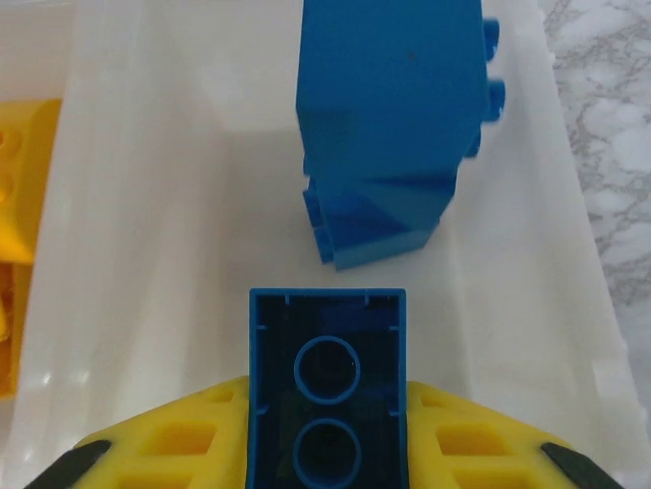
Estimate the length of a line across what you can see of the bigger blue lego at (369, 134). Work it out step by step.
Actual size ≈ 3.9 cm
Edge pixels: (302, 134), (479, 134)
Apparent size = 479 − 302 = 177 px
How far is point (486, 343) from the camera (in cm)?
14.4
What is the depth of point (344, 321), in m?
0.086
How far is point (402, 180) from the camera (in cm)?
10.7
